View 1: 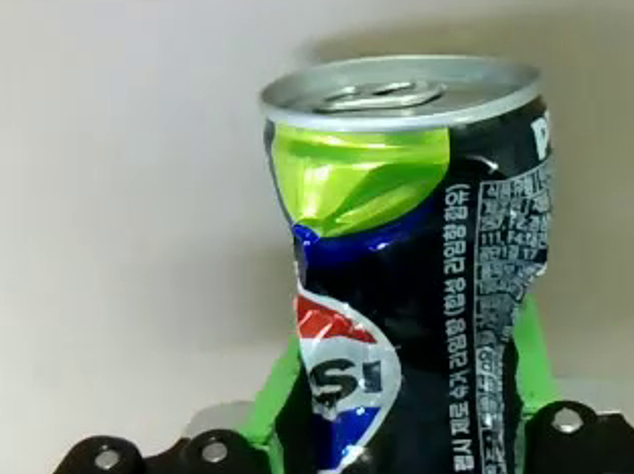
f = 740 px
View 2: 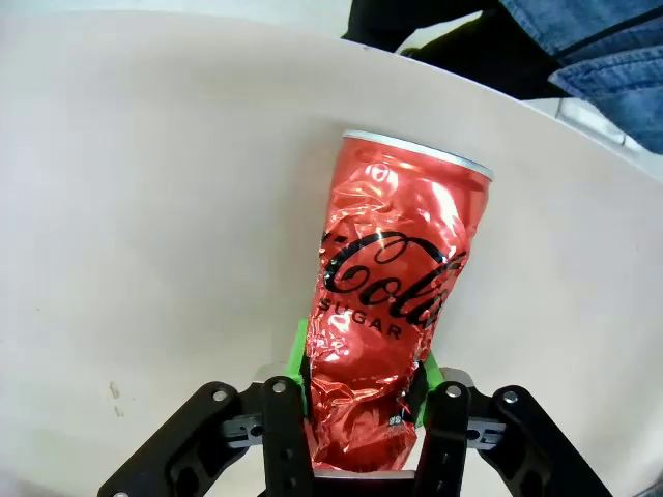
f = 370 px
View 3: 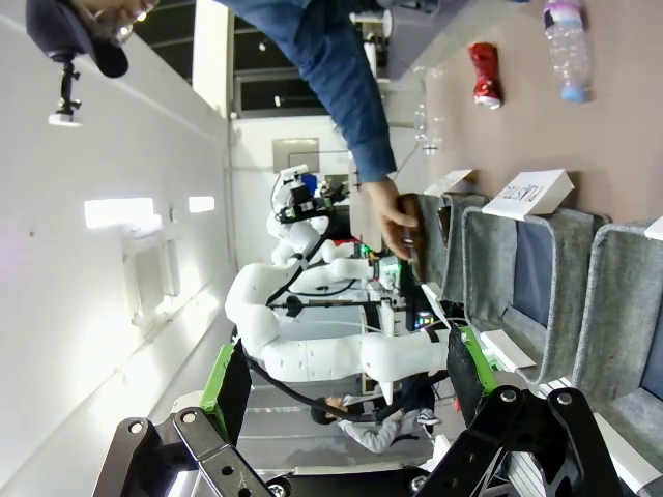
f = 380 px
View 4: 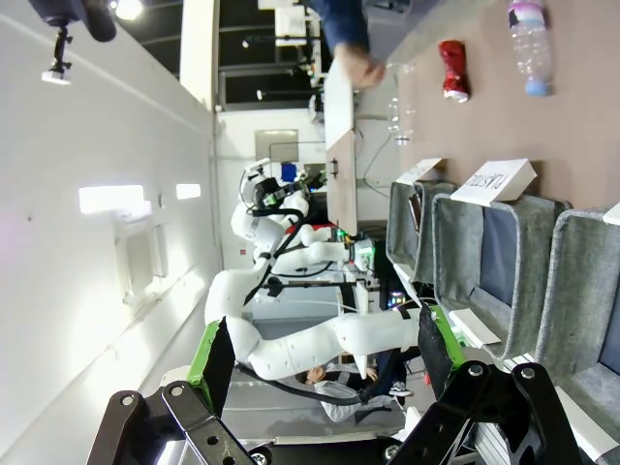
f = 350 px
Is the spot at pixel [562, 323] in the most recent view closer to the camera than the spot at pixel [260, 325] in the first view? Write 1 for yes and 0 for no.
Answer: 0
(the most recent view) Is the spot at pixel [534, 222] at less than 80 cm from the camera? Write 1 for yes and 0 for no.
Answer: 1
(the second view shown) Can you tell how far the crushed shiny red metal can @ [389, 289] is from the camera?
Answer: 11.2 cm
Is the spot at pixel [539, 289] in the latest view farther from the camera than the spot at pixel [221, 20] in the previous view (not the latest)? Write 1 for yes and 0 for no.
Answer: 0
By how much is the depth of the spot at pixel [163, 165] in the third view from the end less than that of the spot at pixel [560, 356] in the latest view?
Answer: 18.2 cm
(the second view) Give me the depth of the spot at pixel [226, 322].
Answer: 14.4 cm
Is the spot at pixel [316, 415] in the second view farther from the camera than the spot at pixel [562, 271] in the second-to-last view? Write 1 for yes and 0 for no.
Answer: 0
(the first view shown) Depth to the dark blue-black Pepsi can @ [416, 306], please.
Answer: 11.3 cm
